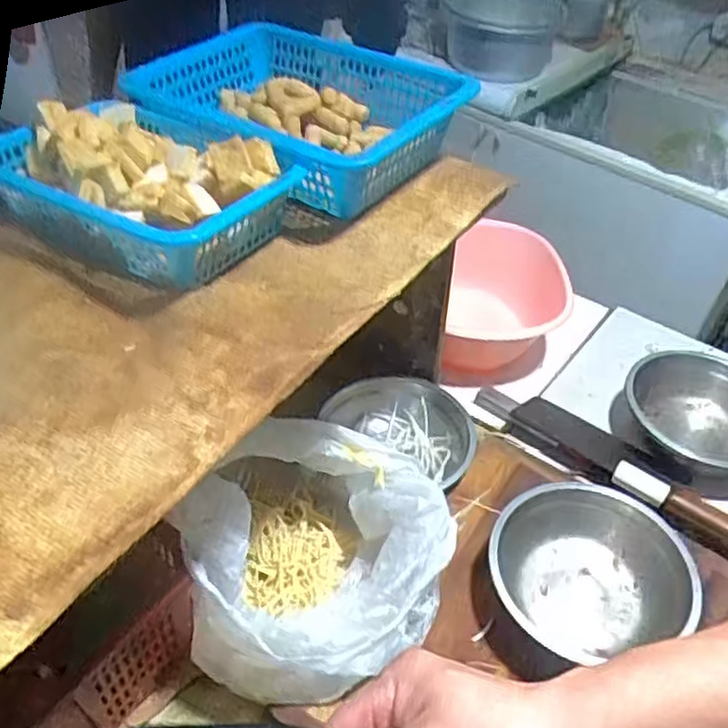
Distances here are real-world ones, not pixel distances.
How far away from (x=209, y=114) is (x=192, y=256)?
0.20 metres

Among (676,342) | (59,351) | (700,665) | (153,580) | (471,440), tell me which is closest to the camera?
(700,665)

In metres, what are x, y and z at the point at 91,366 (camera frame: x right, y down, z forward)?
(-0.176, 0.001, 0.451)

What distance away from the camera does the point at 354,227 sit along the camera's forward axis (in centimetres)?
58.6

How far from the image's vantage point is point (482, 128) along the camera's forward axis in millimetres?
1422

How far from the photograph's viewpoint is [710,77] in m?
1.76

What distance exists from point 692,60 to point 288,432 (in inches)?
64.59

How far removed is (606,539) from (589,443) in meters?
0.16

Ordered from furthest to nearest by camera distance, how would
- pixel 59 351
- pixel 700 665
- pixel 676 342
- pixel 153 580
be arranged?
1. pixel 676 342
2. pixel 153 580
3. pixel 59 351
4. pixel 700 665

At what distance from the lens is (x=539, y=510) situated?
0.70 metres

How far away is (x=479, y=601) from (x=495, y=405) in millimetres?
279

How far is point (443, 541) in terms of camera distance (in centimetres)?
60.7

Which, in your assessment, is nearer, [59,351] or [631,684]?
[631,684]

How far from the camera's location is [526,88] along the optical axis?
4.929ft

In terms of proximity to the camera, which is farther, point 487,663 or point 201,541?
point 487,663

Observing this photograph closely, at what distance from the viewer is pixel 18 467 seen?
388 millimetres

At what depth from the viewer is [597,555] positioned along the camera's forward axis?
27.68 inches

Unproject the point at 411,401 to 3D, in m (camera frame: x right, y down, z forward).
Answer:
(0.058, 0.046, 0.848)

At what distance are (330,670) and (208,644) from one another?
4.33 inches

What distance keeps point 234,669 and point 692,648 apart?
409mm

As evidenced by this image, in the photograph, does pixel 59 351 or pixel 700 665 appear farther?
pixel 59 351

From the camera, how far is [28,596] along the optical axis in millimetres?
334

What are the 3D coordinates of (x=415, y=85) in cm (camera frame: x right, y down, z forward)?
(4.9, -26.8, 67.4)
